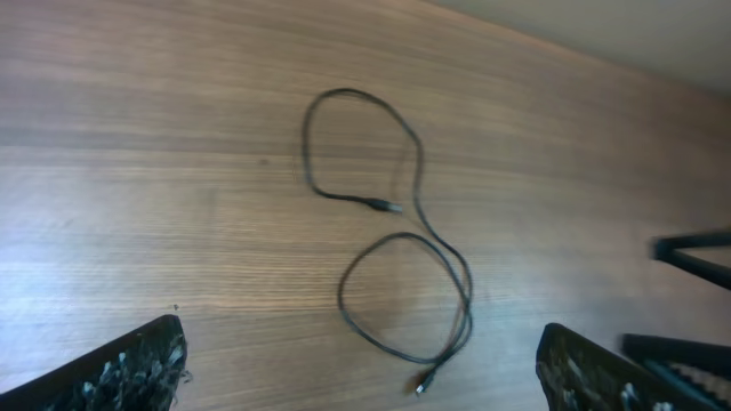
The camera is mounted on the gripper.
From this vantage point, how far off is the point at column 522, row 136?

475 millimeters.

Estimate, in the real 3D scene, the distance from the point at column 700, row 359 to the point at column 615, row 282.

326 millimeters.

Say which is nearer to the lens: the point at column 700, row 359 or the point at column 24, row 287.

The point at column 700, row 359.

What's the camera's distance to the point at column 213, row 53?

344 millimeters.

From this vantage point, how far off is the point at column 615, row 282?

462 millimeters.

Give me the range from the camera to the point at column 169, row 233.

285 millimeters.

Distance between the point at column 169, row 233 and the point at column 213, row 53 please

175 millimeters.

